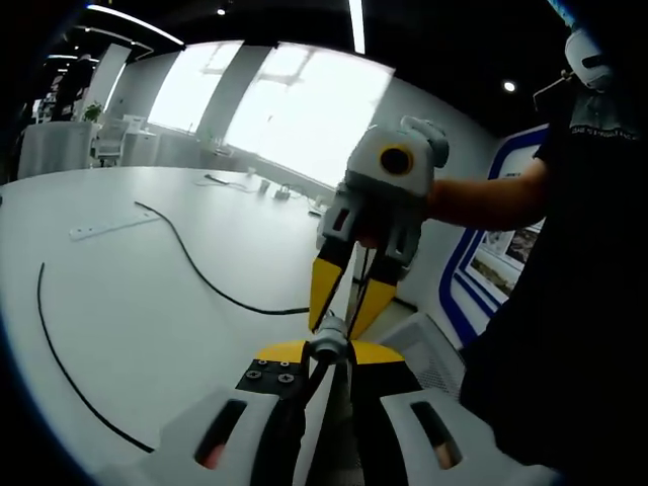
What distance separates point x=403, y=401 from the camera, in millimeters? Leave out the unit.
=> 52
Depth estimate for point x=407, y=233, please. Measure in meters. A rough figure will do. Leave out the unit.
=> 0.17
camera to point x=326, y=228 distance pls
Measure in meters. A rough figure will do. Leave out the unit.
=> 0.17
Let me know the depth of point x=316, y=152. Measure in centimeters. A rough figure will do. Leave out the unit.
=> 243
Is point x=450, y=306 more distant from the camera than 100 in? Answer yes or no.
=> No
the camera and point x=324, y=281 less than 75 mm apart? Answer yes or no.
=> No
